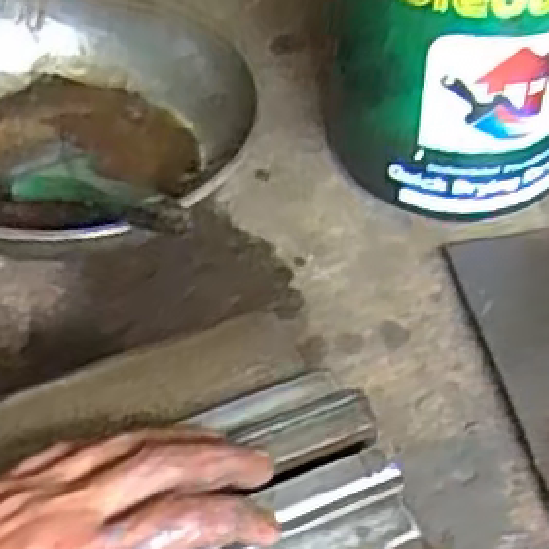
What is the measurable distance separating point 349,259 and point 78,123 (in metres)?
0.22

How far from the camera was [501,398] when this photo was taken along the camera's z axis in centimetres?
60.4

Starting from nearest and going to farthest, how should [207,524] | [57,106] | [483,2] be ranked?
[207,524]
[483,2]
[57,106]

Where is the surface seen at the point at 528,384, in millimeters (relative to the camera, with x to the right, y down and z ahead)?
(139, 60, 599)

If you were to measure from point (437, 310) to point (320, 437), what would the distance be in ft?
0.77

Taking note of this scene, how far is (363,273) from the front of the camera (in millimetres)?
670

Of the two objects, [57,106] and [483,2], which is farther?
[57,106]

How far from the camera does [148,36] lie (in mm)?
774

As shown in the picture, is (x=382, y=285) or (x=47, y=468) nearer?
(x=47, y=468)

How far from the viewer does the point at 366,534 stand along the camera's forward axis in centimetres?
40.6

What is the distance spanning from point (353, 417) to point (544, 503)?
0.560ft

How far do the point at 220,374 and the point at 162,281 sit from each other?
0.22m

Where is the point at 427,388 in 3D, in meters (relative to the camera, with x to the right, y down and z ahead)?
(0.085, 0.064, 0.612)

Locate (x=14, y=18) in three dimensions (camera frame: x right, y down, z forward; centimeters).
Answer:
(-18.2, -17.9, 78.2)

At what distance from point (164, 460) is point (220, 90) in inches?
16.63

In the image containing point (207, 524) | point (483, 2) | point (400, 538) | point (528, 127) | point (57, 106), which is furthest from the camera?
point (57, 106)

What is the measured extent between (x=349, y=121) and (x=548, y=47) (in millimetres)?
150

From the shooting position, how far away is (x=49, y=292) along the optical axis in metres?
0.67

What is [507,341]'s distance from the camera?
623mm

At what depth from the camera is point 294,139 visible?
749 mm

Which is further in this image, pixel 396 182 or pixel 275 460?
pixel 396 182

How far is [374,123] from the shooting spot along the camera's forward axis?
0.67 meters

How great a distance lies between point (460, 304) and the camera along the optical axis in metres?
0.65
